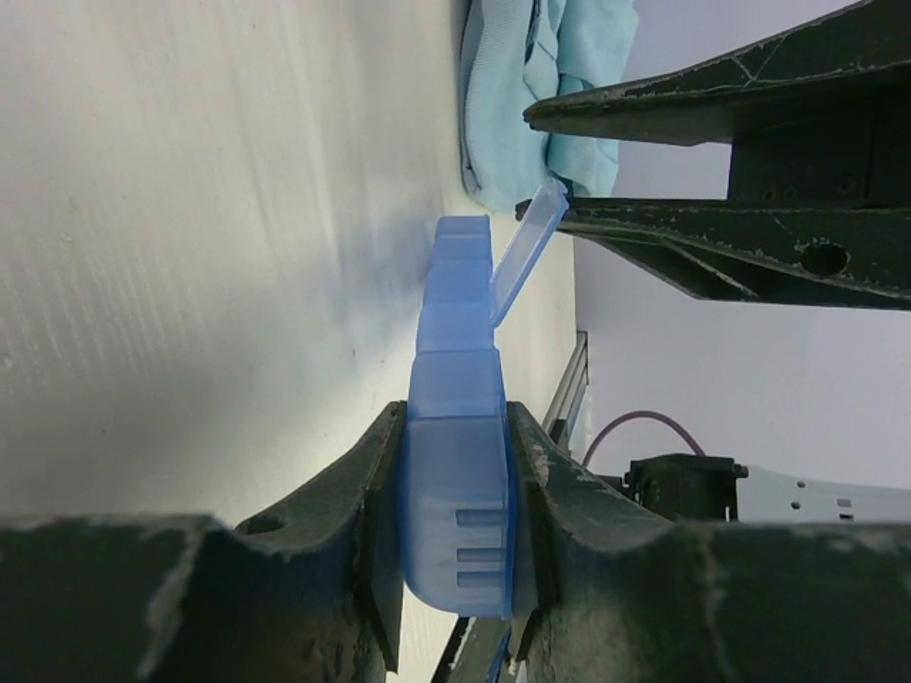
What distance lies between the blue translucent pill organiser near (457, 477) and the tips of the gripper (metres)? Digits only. 0.040
